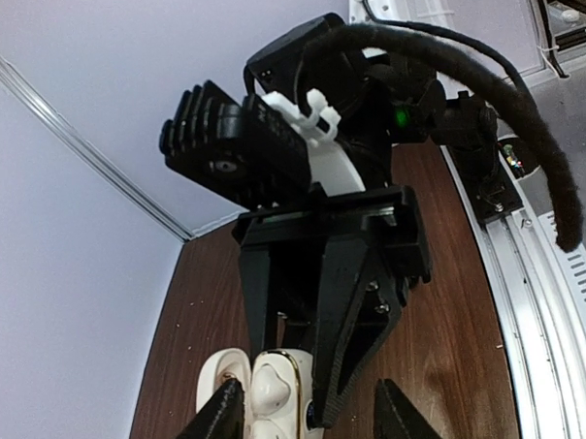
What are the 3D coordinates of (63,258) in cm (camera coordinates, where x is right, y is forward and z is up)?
(-51.8, 61.0, -8.4)

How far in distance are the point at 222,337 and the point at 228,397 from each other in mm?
519

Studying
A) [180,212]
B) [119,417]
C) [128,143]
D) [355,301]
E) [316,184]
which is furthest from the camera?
[180,212]

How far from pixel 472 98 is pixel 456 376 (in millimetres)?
314

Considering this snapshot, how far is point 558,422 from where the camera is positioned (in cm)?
19.5

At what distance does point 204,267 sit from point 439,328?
552mm

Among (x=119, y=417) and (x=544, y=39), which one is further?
(x=119, y=417)

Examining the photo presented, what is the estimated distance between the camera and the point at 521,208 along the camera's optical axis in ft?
1.174

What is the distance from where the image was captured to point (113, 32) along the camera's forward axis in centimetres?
51.8

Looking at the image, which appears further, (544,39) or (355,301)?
(544,39)

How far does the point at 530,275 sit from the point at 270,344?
1.084ft

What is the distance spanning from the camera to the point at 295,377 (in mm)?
111

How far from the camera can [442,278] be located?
1.247 ft

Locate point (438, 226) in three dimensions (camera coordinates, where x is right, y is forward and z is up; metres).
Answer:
(0.206, 0.433, -0.009)

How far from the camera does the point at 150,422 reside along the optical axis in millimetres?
521

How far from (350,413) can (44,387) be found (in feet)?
1.918

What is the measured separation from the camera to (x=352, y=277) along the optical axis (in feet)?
0.417

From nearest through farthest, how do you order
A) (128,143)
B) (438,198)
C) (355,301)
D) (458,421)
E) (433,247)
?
1. (355,301)
2. (458,421)
3. (433,247)
4. (438,198)
5. (128,143)

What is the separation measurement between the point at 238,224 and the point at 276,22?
473 mm

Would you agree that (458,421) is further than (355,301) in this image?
Yes

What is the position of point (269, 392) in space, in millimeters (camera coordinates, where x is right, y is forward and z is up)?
(-9, 105, -62)

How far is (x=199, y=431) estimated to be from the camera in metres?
0.062

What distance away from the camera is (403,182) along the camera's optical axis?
529mm
